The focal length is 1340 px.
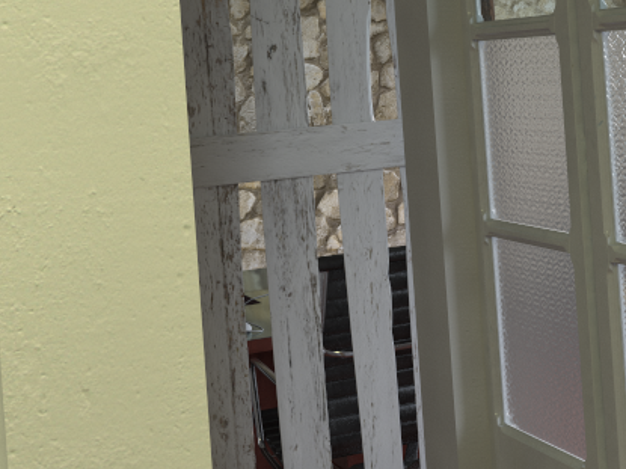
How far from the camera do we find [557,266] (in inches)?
106

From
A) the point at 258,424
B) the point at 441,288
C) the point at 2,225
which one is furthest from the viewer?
the point at 258,424

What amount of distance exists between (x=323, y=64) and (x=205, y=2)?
3.18 m

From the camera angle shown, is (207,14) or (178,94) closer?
(178,94)

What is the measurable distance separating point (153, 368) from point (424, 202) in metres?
2.36

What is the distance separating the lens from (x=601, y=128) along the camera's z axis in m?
2.45

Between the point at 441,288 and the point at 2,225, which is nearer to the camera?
the point at 2,225

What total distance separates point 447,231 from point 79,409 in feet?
7.60

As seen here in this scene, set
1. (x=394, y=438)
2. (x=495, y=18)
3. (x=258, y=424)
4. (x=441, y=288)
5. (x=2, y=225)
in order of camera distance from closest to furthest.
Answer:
(x=2, y=225), (x=495, y=18), (x=441, y=288), (x=394, y=438), (x=258, y=424)

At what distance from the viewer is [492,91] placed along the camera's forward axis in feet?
9.36

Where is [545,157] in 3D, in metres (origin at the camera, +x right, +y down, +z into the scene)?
(0.47, -0.15, 2.67)

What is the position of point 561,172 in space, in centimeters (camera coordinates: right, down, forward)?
(49, -12, 262)

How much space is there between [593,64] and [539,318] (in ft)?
1.97

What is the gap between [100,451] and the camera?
27.0 inches

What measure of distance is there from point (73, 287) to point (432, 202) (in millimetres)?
2348

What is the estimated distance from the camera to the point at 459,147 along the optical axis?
295 centimetres

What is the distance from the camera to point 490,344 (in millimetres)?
2985

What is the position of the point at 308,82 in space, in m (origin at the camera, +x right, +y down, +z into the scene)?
(-0.02, -0.72, 6.30)

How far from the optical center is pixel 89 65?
0.66m

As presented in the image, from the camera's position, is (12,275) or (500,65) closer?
(12,275)

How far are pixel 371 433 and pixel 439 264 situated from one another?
62 cm

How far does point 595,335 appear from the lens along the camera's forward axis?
2.58 metres

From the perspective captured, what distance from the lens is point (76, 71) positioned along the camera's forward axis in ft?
2.17
